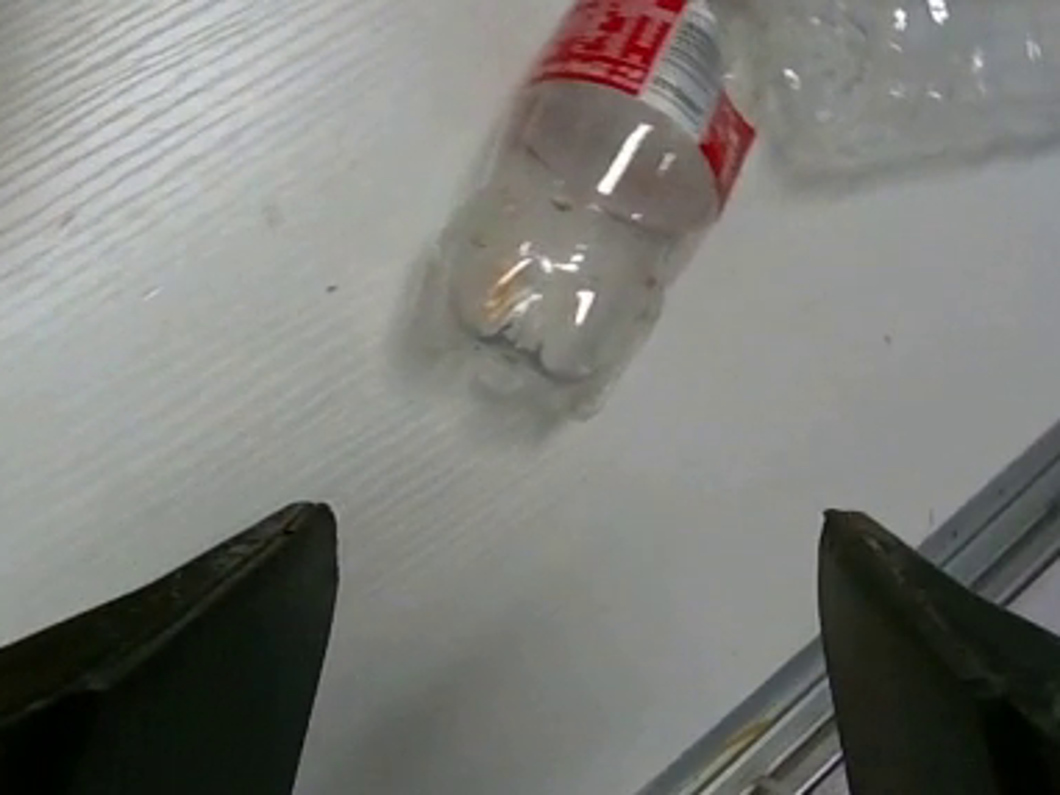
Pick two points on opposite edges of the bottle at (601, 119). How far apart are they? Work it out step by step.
True span ≈ 5.9 cm
Endpoints: (528, 78), (729, 193)
Span in the image = √((729 − 528)² + (193 − 78)²) = 232 px
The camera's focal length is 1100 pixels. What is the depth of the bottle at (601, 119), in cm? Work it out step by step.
Distance = focal length × true span ÷ span in the image = 1100 × 5.9 ÷ 232 = 28.0 cm
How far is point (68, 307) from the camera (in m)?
0.266
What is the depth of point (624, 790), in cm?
33.6
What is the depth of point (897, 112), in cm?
36.0
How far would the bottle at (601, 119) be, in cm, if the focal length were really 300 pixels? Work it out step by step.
Distance = focal length × true span ÷ span in the image = 300 × 5.9 ÷ 232 = 7.6 cm
